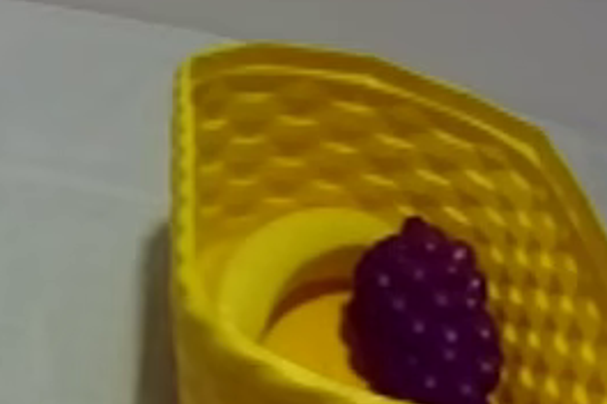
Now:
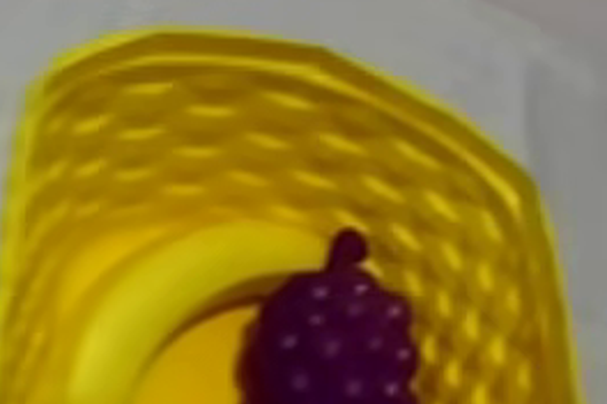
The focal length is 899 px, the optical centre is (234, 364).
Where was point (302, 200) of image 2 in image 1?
[371, 202]
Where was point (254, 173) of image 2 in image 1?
[332, 178]
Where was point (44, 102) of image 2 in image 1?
[188, 75]
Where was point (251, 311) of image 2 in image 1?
[344, 287]
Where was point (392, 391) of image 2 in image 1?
[471, 304]
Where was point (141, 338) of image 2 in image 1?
[267, 283]
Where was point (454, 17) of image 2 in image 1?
hidden
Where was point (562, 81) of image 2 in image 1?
hidden
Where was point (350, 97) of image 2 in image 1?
[397, 97]
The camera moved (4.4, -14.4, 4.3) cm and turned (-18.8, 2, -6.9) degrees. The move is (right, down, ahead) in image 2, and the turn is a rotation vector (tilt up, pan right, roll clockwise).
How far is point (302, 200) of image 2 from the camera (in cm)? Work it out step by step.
Same point in image 1: (371, 202)
Lens distortion: small
With the camera's turn undone = (371, 202) rotated by (18.8, -2, 6.9) degrees = (393, -113)
Parallax in y = -113 - 200 = -313 px
Pixels from centre = -113 - 364 = -477 px
Depth = (focal length · move down - pixels from centre · move ahead) / parallax = (899 · (-14.4) - (-477) · 4.3) / (-313) = (-12945.6 - (-2051.1)) / (-313) = -10894.5 / (-313) = 34.8 cm
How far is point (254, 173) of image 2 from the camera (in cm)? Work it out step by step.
Same point in image 1: (332, 178)
Lens distortion: small
With the camera's turn undone = (332, 178) rotated by (18.8, -2, 6.9) degrees = (355, -149)
Parallax in y = -149 - 173 = -322 px
Pixels from centre = -149 - 364 = -513 px
Depth = (focal length · move down - pixels from centre · move ahead) / parallax = (899 · (-14.4) - (-513) · 4.3) / (-322) = (-12945.6 - (-2205.9)) / (-322) = -10739.7 / (-322) = 33.4 cm
